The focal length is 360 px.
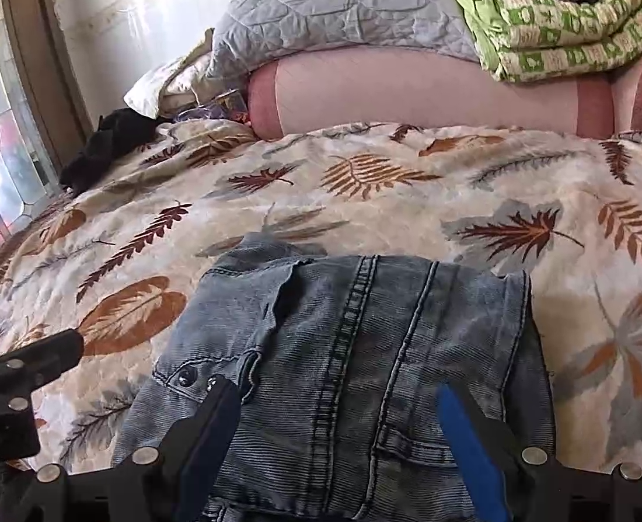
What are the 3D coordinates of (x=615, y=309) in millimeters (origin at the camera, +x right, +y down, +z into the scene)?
(239, 34, 217)

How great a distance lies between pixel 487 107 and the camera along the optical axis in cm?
58.5

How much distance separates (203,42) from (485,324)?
0.966 m

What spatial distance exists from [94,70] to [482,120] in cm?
144.2

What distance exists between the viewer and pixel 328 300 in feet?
0.689

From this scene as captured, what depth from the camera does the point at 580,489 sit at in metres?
0.054

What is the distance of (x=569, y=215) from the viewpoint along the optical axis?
32.3 cm

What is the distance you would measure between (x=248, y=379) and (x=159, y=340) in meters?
0.154

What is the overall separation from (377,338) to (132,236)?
0.431 metres

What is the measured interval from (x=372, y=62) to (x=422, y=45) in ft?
0.349

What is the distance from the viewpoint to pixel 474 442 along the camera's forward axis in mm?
78

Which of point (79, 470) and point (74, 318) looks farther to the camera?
point (74, 318)

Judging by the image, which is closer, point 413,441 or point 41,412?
point 413,441

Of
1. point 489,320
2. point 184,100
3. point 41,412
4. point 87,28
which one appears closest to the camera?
point 489,320

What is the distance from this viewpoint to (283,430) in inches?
6.38

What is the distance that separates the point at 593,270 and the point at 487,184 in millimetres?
190

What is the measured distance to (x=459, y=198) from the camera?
39.5 centimetres

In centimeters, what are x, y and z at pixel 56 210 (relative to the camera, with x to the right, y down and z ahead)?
(-64.8, -13.7, 69.8)

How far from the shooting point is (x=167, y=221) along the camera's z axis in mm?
491

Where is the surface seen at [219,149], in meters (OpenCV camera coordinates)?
(-0.216, -0.240, 0.718)

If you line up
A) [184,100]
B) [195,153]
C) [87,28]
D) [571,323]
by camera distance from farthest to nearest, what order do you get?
[87,28] > [184,100] > [195,153] > [571,323]

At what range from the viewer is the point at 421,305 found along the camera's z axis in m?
0.207
